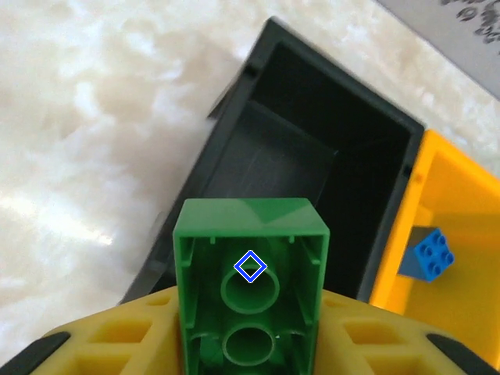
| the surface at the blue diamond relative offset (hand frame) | right 0.1 cm, up 2.5 cm, back 1.3 cm |
